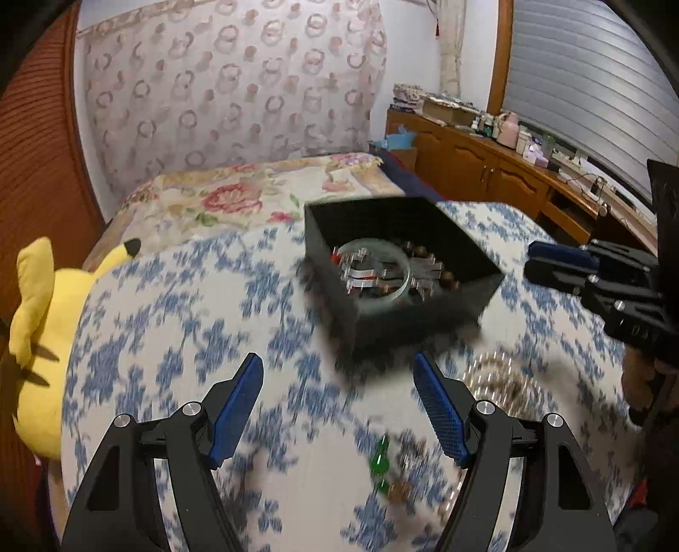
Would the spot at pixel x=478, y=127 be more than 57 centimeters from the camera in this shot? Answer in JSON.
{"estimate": true}
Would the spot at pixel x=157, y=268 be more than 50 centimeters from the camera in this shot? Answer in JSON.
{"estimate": false}
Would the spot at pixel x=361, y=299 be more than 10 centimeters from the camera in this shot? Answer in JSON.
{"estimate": true}
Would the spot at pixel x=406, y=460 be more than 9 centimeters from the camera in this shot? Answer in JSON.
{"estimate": true}
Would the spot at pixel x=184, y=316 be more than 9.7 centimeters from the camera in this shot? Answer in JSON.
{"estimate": true}
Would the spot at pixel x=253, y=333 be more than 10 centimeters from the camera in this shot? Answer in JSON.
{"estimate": true}
